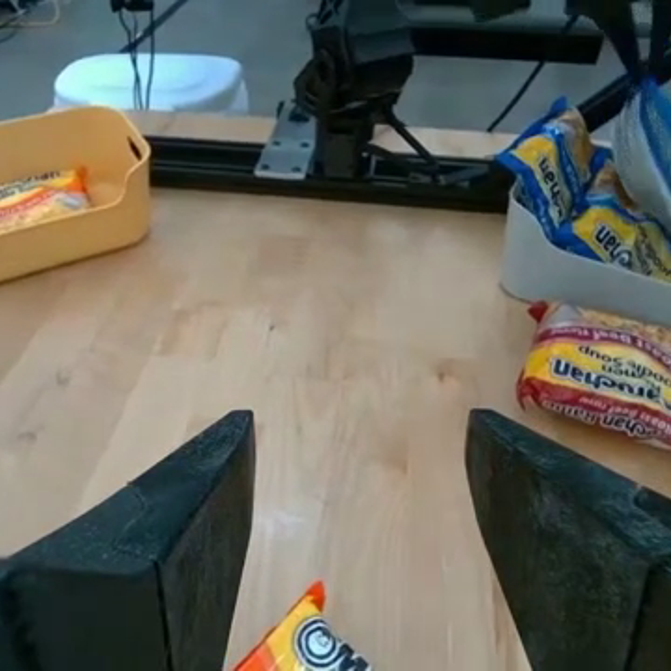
[INFO] range to the packet located at (623, 373) from gripper tips: 31.9 centimetres
